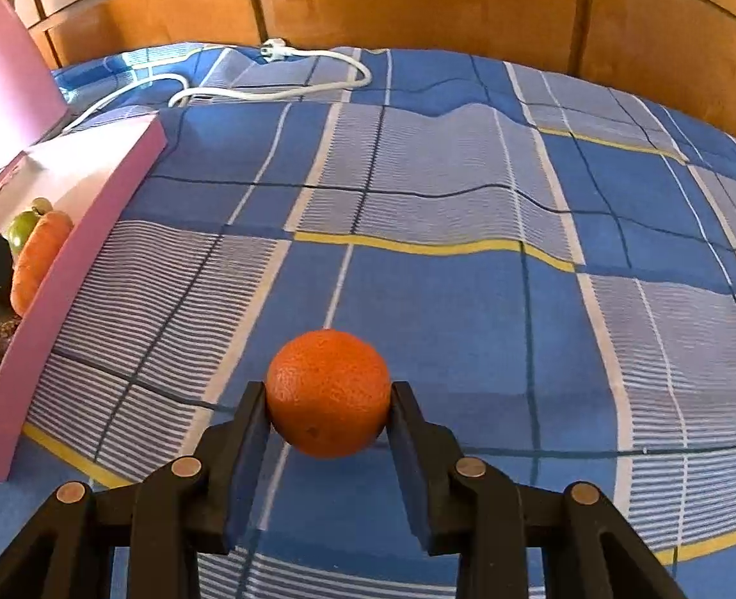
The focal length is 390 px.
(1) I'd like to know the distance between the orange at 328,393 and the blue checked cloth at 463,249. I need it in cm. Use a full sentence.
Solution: The distance separating the orange at 328,393 and the blue checked cloth at 463,249 is roughly 13.2 cm.
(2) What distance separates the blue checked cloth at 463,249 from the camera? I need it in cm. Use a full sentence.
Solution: The distance between the camera and the blue checked cloth at 463,249 comes out to 20.7 cm.
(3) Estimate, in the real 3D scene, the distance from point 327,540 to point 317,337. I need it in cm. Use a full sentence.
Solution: The estimated distance from point 317,337 to point 327,540 is 7.4 cm.
